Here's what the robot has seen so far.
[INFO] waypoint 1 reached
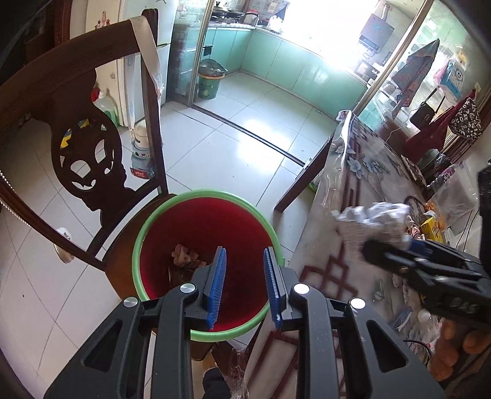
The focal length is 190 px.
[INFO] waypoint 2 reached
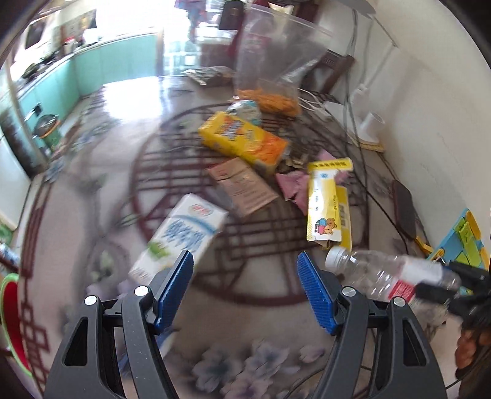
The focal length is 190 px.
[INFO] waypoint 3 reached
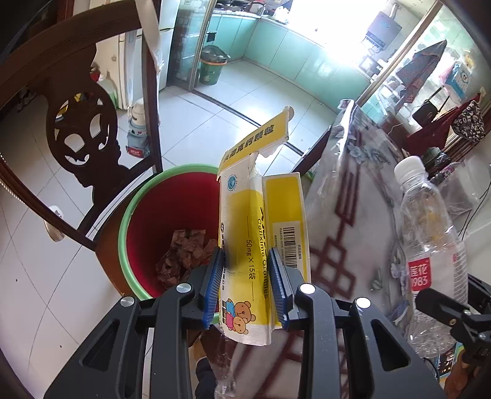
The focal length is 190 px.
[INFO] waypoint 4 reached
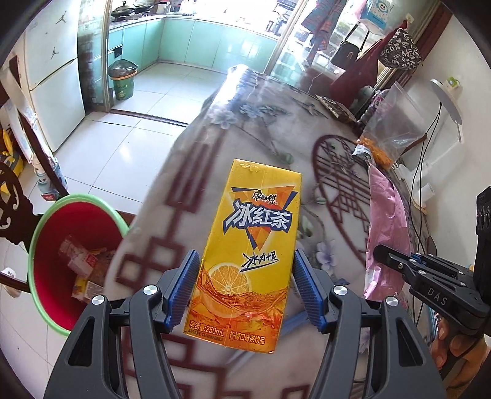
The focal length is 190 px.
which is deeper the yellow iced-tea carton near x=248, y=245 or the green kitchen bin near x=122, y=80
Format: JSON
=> {"result": "green kitchen bin"}
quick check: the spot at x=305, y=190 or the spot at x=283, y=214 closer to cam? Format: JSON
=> {"result": "spot at x=283, y=214"}
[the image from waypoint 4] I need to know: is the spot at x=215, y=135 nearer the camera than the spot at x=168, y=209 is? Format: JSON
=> {"result": false}
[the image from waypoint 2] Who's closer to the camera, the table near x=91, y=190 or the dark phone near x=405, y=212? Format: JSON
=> {"result": "table"}
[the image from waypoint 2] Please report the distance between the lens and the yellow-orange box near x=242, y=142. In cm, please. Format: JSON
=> {"result_cm": 27.5}
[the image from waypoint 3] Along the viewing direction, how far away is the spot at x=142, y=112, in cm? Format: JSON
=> {"result_cm": 39.0}
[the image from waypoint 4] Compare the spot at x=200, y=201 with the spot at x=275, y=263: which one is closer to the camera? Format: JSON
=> {"result": "spot at x=275, y=263"}
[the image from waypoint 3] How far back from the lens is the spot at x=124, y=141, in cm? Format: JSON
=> {"result_cm": 101.8}
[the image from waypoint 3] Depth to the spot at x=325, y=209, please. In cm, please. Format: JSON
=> {"result_cm": 26.1}
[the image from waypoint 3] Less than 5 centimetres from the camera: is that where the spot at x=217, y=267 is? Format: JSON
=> {"result": false}
